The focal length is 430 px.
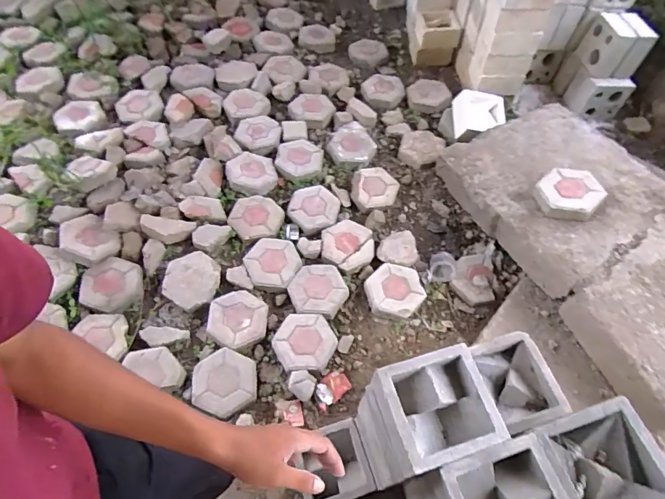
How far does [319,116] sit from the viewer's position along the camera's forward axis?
2012 mm

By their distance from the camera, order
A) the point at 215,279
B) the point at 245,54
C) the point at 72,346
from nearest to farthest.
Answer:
1. the point at 72,346
2. the point at 215,279
3. the point at 245,54

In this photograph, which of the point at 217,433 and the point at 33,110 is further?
the point at 33,110

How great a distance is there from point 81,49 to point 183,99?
59.9 cm

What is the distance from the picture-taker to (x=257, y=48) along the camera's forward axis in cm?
223.5

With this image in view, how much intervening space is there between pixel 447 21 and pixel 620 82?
0.883 meters

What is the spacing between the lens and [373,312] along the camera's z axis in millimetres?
1572

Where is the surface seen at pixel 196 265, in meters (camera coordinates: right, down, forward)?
(-0.499, 0.057, 1.592)

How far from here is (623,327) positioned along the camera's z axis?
50.09 inches

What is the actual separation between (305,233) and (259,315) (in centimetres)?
39.6

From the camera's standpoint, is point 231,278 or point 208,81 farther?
point 208,81

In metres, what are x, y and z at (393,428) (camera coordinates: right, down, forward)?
(0.119, 0.349, 0.846)

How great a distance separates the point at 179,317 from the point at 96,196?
0.594 m

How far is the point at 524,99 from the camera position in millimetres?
2331

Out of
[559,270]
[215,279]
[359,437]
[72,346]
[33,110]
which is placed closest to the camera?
[72,346]

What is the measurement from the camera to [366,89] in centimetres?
215.1

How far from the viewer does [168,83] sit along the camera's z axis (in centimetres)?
202.3

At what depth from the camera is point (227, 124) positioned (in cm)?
196.7

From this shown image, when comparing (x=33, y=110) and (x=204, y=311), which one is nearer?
(x=204, y=311)

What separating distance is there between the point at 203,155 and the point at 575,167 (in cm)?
148.1

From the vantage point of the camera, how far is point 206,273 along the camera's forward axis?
62.43 inches

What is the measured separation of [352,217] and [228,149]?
1.942 ft

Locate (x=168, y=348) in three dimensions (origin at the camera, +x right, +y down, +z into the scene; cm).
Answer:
(-55.1, 33.3, 145.4)
